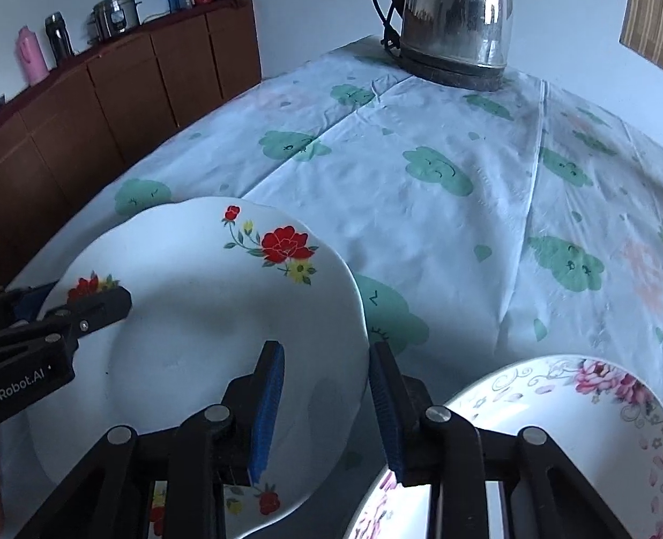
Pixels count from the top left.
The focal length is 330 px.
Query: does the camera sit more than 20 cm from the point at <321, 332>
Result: No
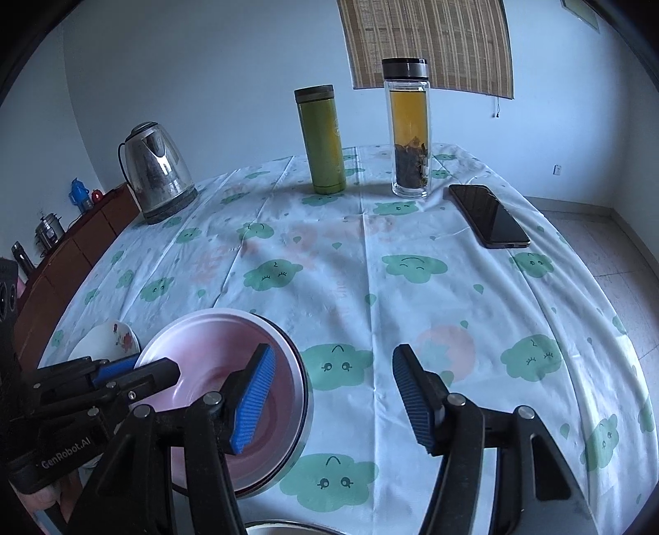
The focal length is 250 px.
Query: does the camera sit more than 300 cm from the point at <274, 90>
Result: No
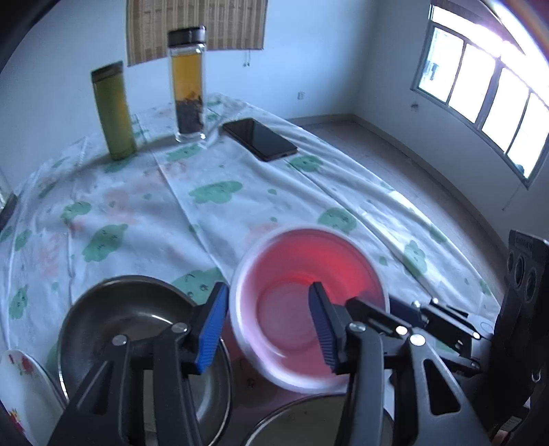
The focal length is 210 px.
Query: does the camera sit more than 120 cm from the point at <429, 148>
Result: Yes
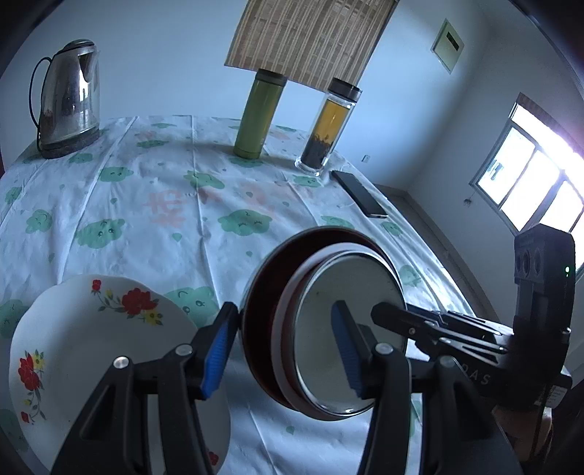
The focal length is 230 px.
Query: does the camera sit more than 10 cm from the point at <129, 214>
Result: Yes
